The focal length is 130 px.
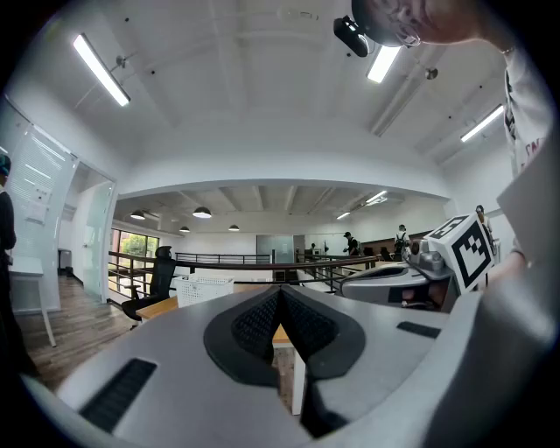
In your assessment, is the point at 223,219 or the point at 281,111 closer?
the point at 281,111

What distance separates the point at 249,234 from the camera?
7.334 m

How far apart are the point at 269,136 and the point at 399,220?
5239 millimetres

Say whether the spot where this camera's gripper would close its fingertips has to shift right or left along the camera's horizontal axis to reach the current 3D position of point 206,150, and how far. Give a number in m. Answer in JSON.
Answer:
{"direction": "left", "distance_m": 1.213}

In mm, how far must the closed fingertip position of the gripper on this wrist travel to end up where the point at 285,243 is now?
7278

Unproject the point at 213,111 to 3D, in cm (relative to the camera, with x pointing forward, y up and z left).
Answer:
(201.8, 221.7, 128.6)

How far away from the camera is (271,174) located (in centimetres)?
179.2

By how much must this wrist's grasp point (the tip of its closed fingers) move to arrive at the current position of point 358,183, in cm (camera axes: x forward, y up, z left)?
(172.4, 66.1, -124.3)

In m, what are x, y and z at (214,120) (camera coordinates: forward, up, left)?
(1.996, 1.943, 1.207)

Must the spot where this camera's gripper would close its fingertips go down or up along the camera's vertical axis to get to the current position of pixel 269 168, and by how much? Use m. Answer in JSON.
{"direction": "up", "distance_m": 0.829}

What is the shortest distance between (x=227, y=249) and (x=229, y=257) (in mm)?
459

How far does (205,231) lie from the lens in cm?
701.8

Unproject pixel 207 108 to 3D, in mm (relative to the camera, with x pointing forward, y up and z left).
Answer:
(1924, 2255, 1389)

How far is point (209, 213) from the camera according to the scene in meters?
3.423

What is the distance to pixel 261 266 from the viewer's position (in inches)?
62.29

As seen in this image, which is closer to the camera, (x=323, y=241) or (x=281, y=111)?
(x=281, y=111)

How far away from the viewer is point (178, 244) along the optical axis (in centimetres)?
691.3

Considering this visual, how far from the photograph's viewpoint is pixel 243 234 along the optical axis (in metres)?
7.315

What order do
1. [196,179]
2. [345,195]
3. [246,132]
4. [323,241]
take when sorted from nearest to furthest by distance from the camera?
[196,179]
[246,132]
[345,195]
[323,241]

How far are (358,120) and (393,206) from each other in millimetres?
4020

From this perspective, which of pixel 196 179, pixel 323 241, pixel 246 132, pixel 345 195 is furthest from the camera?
pixel 323 241

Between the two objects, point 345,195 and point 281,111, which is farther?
point 345,195

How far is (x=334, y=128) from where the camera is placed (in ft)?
6.757

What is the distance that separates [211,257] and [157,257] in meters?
6.209

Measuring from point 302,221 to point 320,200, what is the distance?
1901mm

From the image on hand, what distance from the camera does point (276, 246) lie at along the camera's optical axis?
722.3cm

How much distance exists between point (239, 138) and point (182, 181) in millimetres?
1150
